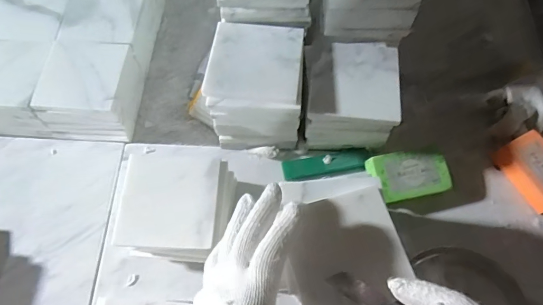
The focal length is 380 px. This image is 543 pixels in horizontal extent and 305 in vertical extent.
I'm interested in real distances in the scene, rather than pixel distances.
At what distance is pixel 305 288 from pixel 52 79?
1.284 ft

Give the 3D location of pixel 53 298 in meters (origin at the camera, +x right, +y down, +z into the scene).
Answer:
(-0.251, 0.169, 0.439)

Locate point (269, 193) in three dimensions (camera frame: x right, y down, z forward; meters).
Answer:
(-0.002, 0.035, 0.325)

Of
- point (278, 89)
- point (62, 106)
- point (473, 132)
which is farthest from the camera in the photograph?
point (473, 132)

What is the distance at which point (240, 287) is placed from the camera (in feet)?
0.92

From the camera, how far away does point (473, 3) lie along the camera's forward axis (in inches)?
25.06

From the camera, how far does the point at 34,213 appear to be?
478 mm

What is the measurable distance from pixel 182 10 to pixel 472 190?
51.3cm

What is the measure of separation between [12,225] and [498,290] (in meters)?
0.57

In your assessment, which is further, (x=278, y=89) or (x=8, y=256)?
(x=8, y=256)

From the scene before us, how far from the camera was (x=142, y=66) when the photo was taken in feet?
1.80

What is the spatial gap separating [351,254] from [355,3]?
0.26 m

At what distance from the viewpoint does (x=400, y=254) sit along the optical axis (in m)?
0.33

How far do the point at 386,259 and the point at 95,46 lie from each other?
429mm

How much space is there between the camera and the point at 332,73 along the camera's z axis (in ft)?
1.43

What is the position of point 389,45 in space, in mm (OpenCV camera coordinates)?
(144, -131, 466)

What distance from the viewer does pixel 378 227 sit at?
343 mm

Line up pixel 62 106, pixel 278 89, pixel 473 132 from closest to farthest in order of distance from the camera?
pixel 278 89
pixel 62 106
pixel 473 132

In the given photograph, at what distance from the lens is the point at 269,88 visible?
0.41 meters

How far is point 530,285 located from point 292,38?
399 millimetres

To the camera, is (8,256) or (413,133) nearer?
(8,256)

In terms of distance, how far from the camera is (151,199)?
40.9 cm

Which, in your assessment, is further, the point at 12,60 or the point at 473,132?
the point at 473,132
